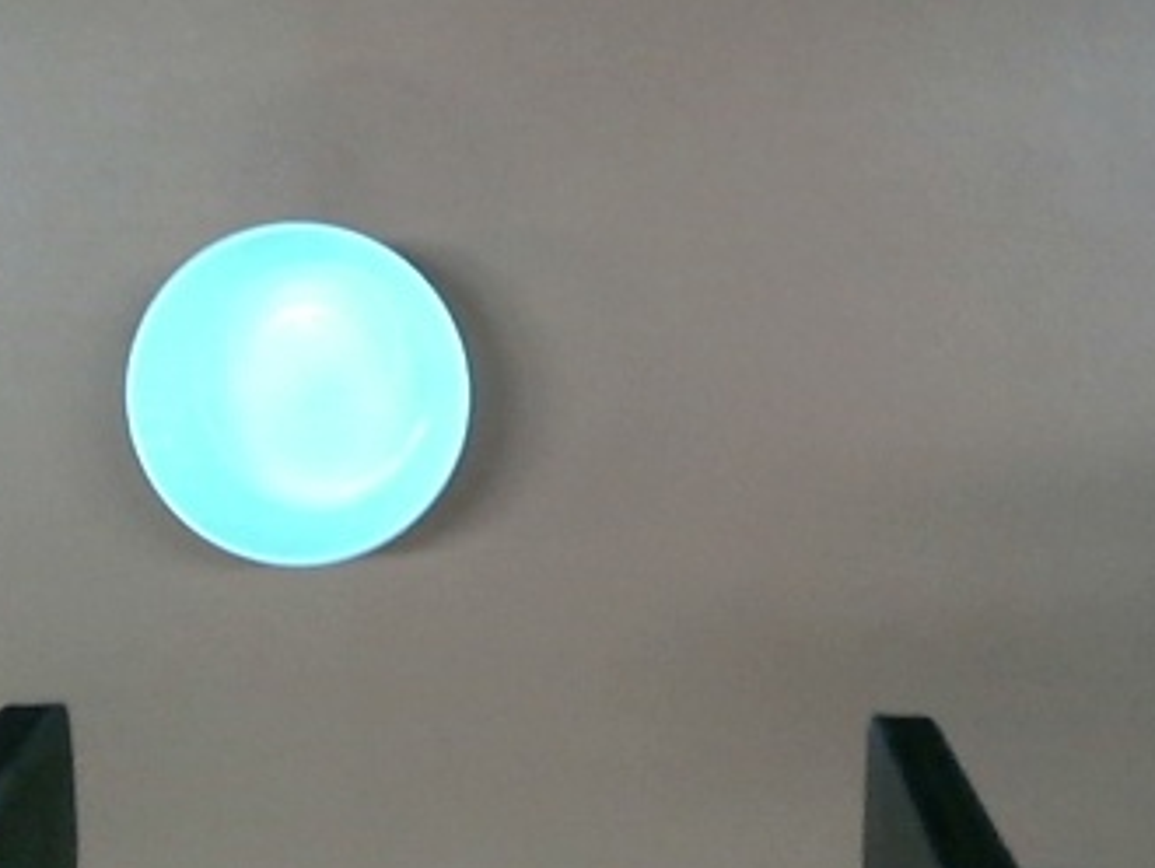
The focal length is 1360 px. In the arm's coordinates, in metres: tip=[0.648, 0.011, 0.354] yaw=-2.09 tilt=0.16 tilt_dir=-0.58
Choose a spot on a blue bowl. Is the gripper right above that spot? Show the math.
Blue bowl: pixel (295, 397)
Going straight down, the gripper lands at: (528, 449)
Error right in the picture ≈ -0.089 m
Error up in the picture ≈ 0.022 m
Picture right, in the arm's axes = (cos(yaw), sin(yaw)) = (cos(-2.09), sin(-2.09)) = (-0.496, -0.868)
Picture up, in the arm's axes = (-sin(yaw), cos(yaw)) = (0.868, -0.496)
Move = error right × picture right + error up × picture up = -0.089 × (-0.496, -0.868) + 0.022 × (0.868, -0.496) = (0.063, 0.066) m
New position = tip + move = (0.648, 0.011) + (0.063, 0.066) = (0.711, 0.077) m
Distance to move = √(0.063² + 0.066²) = 0.091 m
Lined up (within 0.02 m)? 0.091 ≥ 0.02, so no
